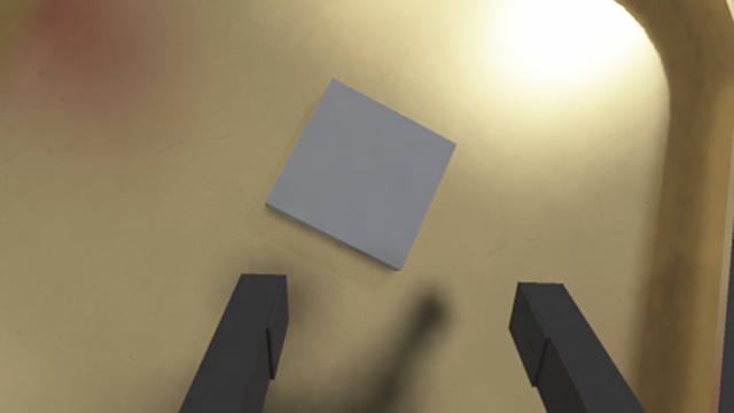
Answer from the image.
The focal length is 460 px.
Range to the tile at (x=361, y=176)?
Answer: 14.8 centimetres
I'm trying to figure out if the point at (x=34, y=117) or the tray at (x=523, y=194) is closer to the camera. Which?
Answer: The point at (x=34, y=117)
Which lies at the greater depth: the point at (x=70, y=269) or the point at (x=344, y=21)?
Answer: The point at (x=344, y=21)
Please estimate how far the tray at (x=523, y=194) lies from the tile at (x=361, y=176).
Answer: 6.1 centimetres
